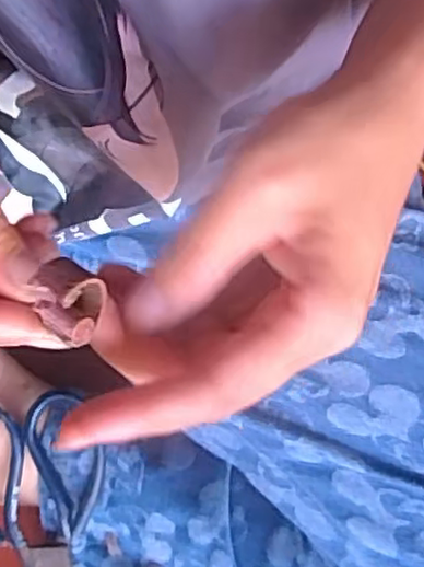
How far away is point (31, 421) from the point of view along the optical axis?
1.512 feet

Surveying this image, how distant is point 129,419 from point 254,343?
1.59 inches

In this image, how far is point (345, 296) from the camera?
21.1 centimetres

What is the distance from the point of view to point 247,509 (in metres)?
0.436

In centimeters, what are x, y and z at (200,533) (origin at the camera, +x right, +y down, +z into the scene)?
(-0.7, 14.0, 43.1)

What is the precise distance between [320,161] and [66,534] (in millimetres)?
338

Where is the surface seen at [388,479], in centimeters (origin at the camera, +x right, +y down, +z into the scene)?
(8.3, 9.2, 36.2)

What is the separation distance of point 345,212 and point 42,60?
116 millimetres

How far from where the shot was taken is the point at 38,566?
0.463m

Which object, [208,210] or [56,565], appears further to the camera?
[56,565]

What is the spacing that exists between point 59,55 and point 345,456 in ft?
0.759

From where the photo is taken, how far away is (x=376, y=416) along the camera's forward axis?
362 mm

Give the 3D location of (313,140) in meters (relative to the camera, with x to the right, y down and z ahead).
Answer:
(0.029, -0.041, 0.210)

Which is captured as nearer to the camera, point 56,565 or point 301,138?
point 301,138

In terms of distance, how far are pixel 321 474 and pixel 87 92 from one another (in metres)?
0.222

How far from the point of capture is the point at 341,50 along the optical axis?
0.349 m

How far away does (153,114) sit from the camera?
0.288 metres

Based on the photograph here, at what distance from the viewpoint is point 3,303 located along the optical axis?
20.1 cm

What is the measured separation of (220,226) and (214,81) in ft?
0.369

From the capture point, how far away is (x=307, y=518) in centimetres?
38.3
